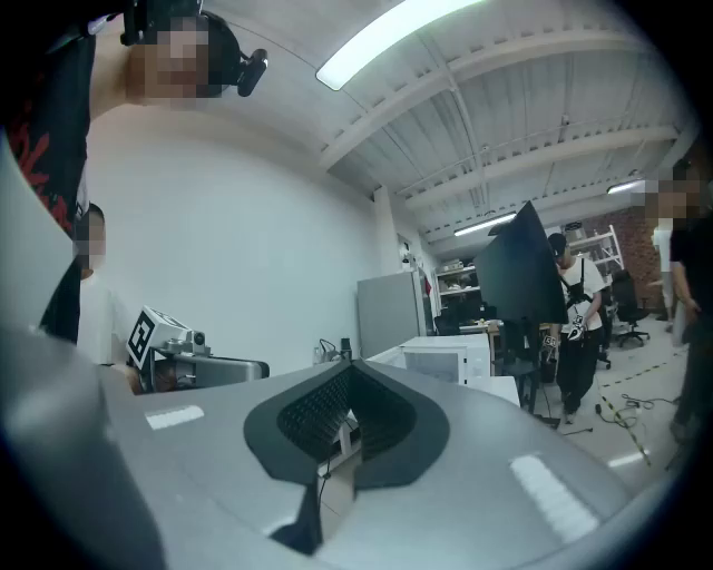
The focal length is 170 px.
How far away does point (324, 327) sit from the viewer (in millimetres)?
1308

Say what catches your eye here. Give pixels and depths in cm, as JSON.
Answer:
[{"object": "microwave", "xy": [446, 360], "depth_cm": 73.3}]

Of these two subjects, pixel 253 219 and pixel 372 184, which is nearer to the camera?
pixel 253 219

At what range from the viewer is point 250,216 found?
1.023m

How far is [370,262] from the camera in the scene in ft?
6.365

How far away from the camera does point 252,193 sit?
3.447 feet

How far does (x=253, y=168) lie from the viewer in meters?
1.069

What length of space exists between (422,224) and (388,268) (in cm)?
210.5

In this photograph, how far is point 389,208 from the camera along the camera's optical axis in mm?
2145

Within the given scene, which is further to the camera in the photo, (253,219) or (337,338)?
(337,338)

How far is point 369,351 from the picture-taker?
1.373 metres

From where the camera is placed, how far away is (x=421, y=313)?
116.5 centimetres

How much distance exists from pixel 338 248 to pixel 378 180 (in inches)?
51.91

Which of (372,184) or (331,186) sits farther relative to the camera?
(372,184)

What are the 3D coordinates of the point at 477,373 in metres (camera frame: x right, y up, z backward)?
(0.542, -0.416, -0.600)

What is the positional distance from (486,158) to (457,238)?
227.6cm

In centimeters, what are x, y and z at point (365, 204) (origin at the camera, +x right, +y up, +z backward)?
(13.0, 103.4, -215.3)

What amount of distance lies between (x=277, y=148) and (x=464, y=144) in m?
2.050
